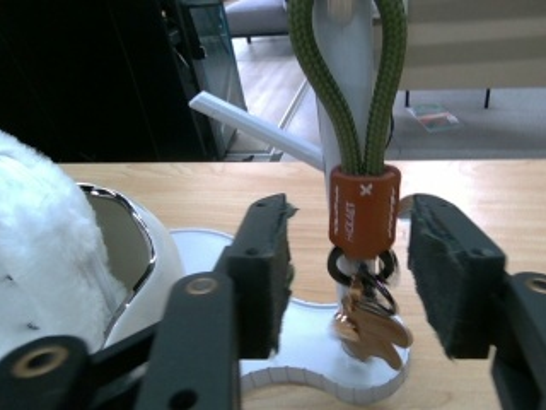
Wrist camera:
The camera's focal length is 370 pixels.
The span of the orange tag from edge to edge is 0.9 inches.
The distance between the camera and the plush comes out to 5.4 inches.
